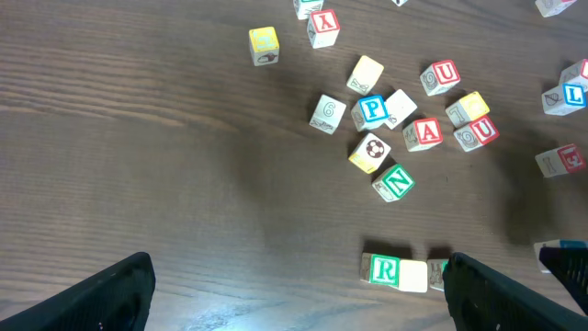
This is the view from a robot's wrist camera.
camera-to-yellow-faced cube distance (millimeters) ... 301
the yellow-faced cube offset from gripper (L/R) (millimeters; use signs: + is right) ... +121
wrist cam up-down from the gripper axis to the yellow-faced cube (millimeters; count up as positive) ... -160
